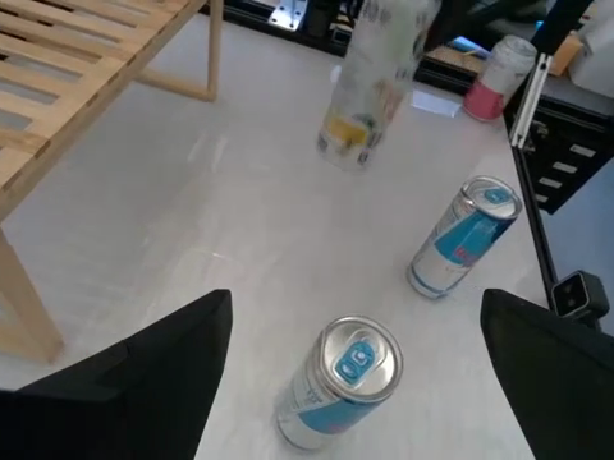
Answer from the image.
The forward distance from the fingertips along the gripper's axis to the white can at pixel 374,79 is 0.34 m.
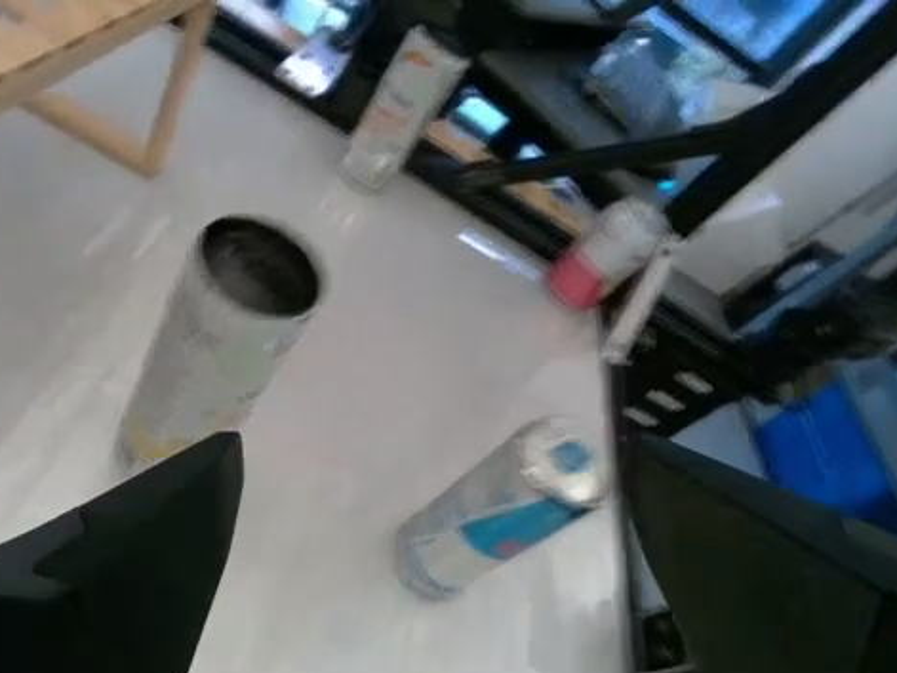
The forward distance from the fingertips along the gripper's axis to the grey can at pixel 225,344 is 0.13 m.
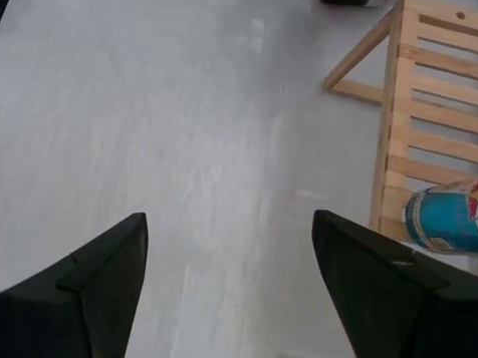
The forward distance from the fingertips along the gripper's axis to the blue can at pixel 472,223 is 0.08 m.
